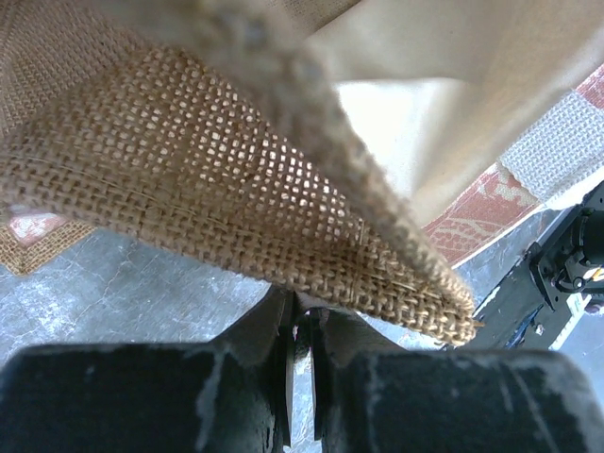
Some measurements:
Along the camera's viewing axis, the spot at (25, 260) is 18.7 centimetres out.
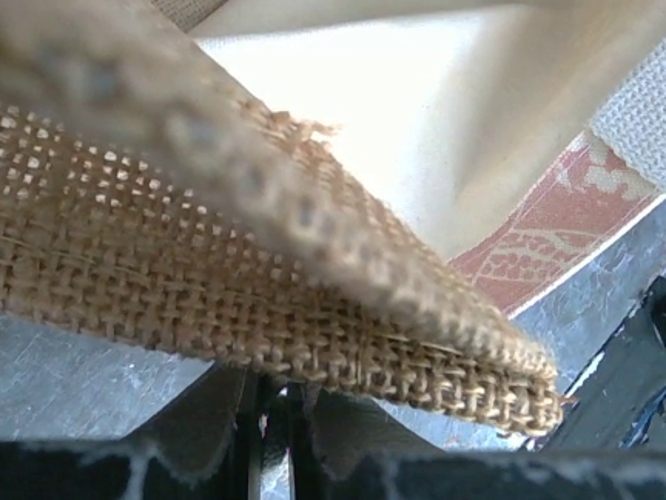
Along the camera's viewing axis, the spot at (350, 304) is 7.5 centimetres out.
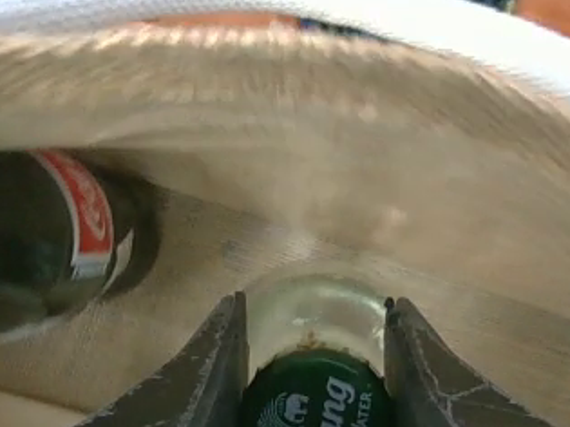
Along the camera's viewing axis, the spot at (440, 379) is 9.7 centimetres out.
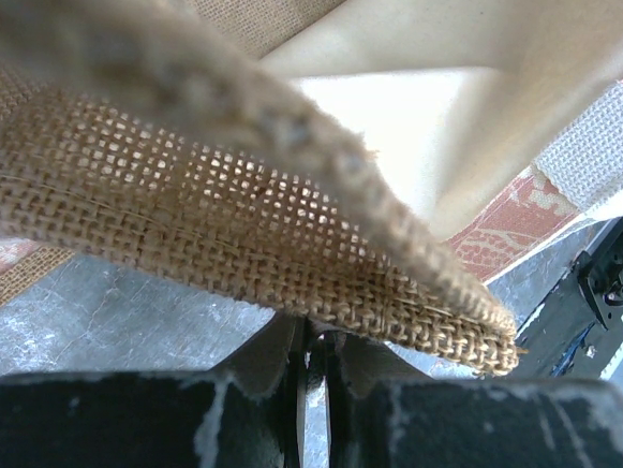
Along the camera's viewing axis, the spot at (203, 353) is 22.9 centimetres out.
